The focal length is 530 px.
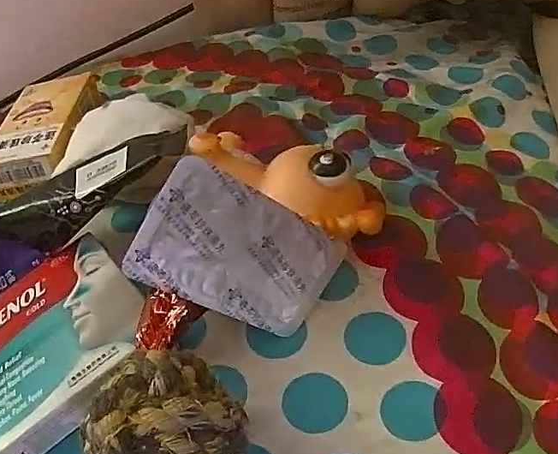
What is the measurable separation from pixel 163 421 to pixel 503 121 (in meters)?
0.261

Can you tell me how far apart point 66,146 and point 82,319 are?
12.0cm

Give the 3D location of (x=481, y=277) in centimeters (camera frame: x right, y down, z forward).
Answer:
(8.7, 1.8, 21.5)

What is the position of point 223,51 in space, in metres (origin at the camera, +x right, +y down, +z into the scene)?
(-0.039, -0.127, 0.363)

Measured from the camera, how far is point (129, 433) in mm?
128

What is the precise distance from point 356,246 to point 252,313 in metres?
0.067

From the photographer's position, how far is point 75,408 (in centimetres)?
17.6

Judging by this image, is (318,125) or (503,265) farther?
(318,125)

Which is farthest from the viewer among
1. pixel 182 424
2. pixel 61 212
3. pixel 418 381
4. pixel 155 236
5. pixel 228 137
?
pixel 228 137

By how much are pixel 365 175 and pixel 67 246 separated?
0.473 feet

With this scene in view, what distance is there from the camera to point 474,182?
0.853ft

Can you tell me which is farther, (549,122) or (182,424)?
(549,122)

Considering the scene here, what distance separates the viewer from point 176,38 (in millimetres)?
379

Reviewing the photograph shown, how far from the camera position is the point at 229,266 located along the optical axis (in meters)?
0.179

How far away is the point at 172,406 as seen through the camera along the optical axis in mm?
132

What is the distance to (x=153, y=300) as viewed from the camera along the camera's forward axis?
0.173 meters

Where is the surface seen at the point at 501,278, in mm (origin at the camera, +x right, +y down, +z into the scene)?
(95, 18, 211)

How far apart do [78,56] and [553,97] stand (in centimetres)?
33.7

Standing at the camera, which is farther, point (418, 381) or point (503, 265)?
point (503, 265)

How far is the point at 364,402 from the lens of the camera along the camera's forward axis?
182 millimetres

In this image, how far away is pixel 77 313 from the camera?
19.6 centimetres

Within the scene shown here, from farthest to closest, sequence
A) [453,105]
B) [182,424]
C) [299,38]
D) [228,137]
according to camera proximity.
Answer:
1. [299,38]
2. [453,105]
3. [228,137]
4. [182,424]

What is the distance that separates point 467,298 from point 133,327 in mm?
135
